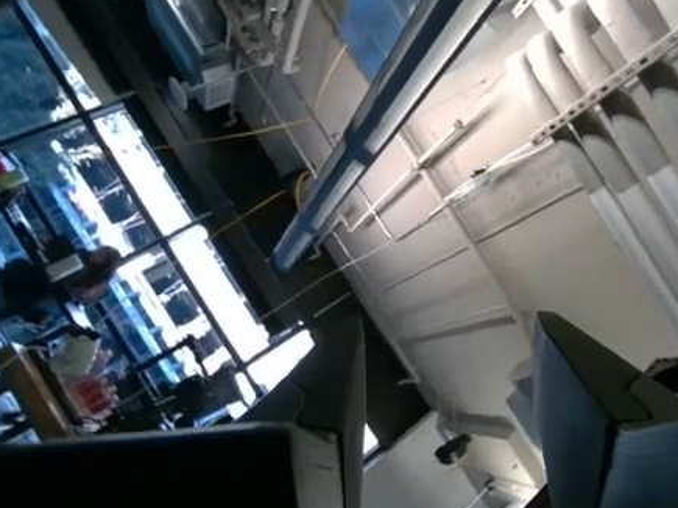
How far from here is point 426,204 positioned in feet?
11.288

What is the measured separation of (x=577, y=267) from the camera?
2.530m

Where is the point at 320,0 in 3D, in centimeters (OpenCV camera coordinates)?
(-11.1, -161.5, 324.7)

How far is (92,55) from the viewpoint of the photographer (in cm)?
464.7

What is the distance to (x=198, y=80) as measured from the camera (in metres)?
4.201

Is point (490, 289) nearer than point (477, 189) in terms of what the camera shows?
No

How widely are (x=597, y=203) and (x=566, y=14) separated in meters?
0.643

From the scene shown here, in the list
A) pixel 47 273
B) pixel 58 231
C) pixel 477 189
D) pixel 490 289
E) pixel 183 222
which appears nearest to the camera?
pixel 477 189

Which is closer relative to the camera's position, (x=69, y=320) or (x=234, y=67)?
(x=69, y=320)

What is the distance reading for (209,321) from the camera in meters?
4.354

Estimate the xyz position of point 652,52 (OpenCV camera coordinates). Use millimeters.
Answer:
(854, -553, 1285)

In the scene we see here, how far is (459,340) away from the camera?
3.959 metres

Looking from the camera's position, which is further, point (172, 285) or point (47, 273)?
point (172, 285)

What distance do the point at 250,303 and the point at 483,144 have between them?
262.6cm

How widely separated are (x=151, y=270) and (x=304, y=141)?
1.638 meters

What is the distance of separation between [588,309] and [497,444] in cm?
206.4

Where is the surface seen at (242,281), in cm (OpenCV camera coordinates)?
(-83.2, 24.0, 456.6)

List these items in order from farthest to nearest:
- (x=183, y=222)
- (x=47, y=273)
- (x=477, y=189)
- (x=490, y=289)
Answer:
(x=183, y=222) > (x=47, y=273) > (x=490, y=289) > (x=477, y=189)

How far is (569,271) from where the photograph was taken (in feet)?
8.523

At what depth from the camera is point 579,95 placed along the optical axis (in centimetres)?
158.0

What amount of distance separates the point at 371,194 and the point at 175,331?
1928 mm

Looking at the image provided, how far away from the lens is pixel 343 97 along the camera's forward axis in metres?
3.545

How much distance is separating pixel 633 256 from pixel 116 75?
450.8 cm
